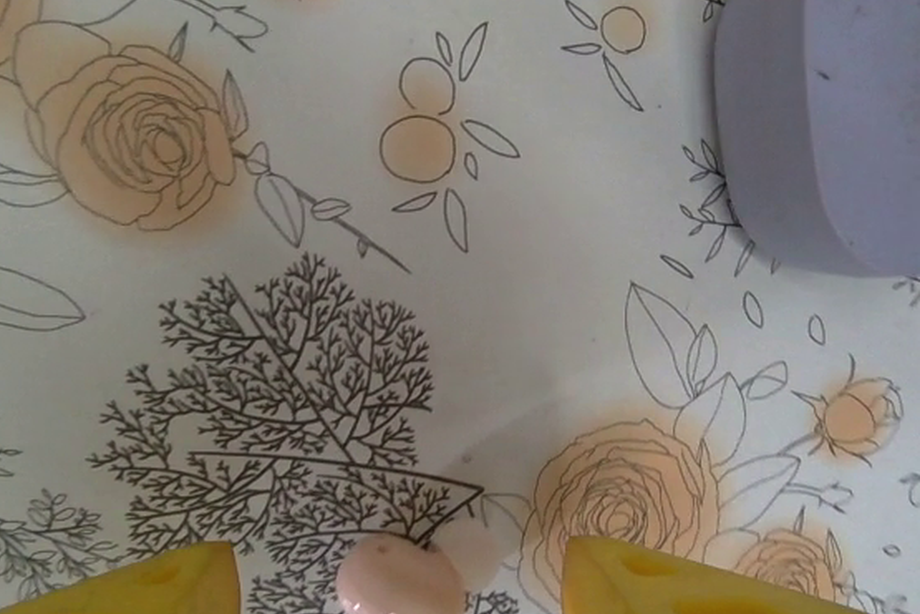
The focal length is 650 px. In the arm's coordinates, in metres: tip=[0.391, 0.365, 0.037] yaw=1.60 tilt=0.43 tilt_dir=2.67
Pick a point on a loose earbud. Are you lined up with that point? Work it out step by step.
Loose earbud: pixel (401, 591)
Spot straight below the gripper: (381, 530)
Error right in the image ~ 0.002 m
Error up in the image ~ -0.008 m
Image right, in the arm's axes = (cos(yaw), sin(yaw)) = (cos(1.60), sin(1.60)) = (-0.029, 1.000)
Image up, in the arm's axes = (-sin(yaw), cos(yaw)) = (-1.000, -0.029)
Move = error right * image right + error up * image up = 0.002 * (-0.029, 1.000) + (-0.008) * (-1.000, -0.029) = (0.008, 0.002) m
Target = tip + move = (0.391, 0.365) + (0.008, 0.002) = (0.399, 0.367) m
Length of the move = sqrt(0.008**2 + 0.002**2) = 0.008 m
Lined up (within 0.02 m)? 0.008 < 0.02, so yes
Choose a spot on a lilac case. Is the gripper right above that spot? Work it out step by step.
Lilac case: pixel (837, 110)
Spot straight below the gripper: (381, 530)
Error right in the image ~ 0.063 m
Error up in the image ~ 0.065 m
Image right, in the arm's axes = (cos(yaw), sin(yaw)) = (cos(1.60), sin(1.60)) = (-0.029, 1.000)
Image up, in the arm's axes = (-sin(yaw), cos(yaw)) = (-1.000, -0.029)
Move = error right * image right + error up * image up = 0.063 * (-0.029, 1.000) + 0.065 * (-1.000, -0.029) = (-0.067, 0.061) m
Target = tip + move = (0.391, 0.365) + (-0.067, 0.061) = (0.324, 0.426) m
Length of the move = sqrt((-0.067)**2 + 0.061**2) = 0.091 m
Lined up (within 0.02 m)? 0.091 >= 0.02, so no
